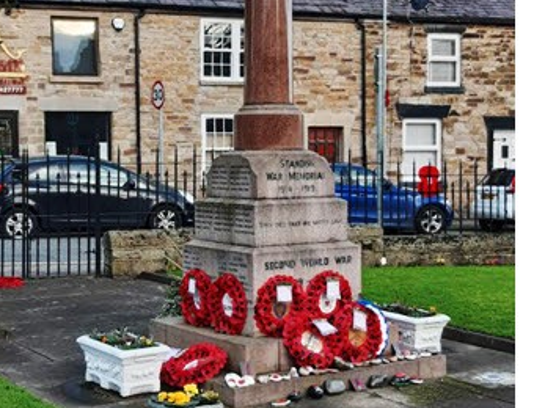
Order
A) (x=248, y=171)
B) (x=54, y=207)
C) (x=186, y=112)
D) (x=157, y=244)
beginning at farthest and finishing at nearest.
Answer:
1. (x=186, y=112)
2. (x=54, y=207)
3. (x=157, y=244)
4. (x=248, y=171)

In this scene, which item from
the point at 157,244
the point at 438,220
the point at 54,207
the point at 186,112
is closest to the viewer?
the point at 157,244

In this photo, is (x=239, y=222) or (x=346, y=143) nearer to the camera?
(x=239, y=222)

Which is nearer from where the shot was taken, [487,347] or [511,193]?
[487,347]

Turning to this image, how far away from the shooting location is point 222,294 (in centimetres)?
817

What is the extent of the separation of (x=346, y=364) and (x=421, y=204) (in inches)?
507

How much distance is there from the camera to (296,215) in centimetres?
822

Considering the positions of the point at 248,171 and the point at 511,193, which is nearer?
the point at 248,171

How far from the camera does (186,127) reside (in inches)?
967

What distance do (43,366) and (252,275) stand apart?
2.08 metres

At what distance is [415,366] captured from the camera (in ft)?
26.9

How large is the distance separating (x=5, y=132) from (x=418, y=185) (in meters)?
9.37

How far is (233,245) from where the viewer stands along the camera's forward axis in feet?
27.1

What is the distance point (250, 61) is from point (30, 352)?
10.9 ft

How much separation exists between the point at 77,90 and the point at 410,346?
1653 centimetres

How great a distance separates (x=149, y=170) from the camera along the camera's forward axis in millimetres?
23928

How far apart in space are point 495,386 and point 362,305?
1231 mm

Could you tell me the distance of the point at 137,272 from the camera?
47.0ft

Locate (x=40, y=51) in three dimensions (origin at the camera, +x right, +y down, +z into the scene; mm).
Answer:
(-5360, -3532, 23146)

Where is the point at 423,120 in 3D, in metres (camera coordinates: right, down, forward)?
(3.99, -2.22, 26.88)

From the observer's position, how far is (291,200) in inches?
324

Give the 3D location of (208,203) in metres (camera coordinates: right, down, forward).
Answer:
(-0.54, -0.01, 8.51)

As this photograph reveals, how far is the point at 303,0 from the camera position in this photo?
1011 inches
